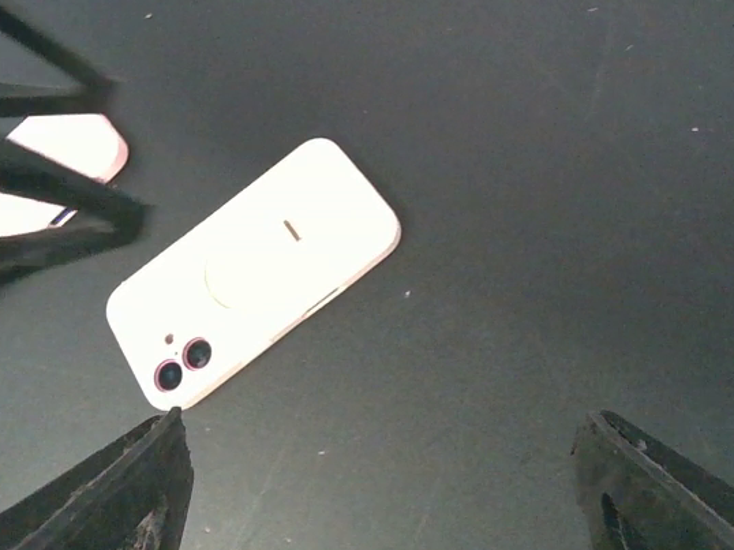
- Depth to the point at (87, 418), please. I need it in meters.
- 0.278 m.
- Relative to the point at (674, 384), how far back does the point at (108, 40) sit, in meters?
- 0.132 m.
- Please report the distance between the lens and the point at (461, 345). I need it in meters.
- 0.245 m.
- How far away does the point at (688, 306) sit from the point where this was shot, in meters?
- 0.228 m.
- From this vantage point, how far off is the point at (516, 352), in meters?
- 0.239 m.
